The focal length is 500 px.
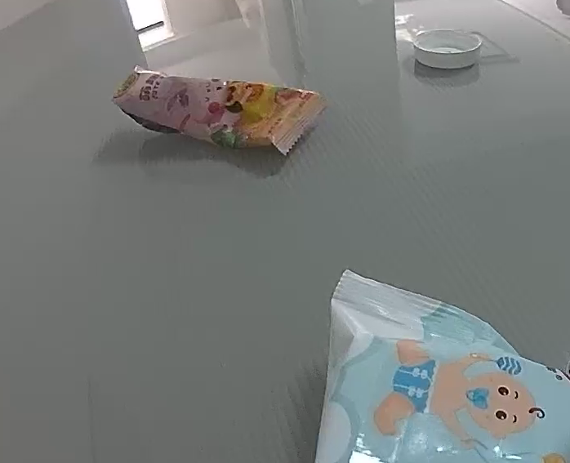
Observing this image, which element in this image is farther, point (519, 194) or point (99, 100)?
point (99, 100)

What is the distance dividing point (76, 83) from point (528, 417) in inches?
17.20

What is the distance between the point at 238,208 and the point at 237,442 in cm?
10.4

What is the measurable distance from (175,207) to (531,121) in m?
0.172

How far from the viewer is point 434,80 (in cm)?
26.5

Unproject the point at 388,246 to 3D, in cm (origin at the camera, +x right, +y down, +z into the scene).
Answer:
(3.7, 0.5, 17.8)

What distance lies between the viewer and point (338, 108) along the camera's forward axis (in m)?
0.258

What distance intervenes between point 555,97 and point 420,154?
0.310 ft

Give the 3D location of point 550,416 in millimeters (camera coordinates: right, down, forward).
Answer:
(55, 38, 89)

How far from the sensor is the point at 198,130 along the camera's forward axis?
249mm

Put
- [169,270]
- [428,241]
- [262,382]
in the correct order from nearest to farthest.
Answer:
[262,382] → [428,241] → [169,270]

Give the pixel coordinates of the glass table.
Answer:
(89,324)

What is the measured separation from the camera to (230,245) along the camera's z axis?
19.8cm

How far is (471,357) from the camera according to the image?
104mm

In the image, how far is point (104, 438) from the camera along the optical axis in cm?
14.9

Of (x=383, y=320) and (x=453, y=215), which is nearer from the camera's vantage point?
(x=383, y=320)

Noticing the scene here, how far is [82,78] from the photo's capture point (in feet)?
1.363

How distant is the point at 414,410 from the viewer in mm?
93
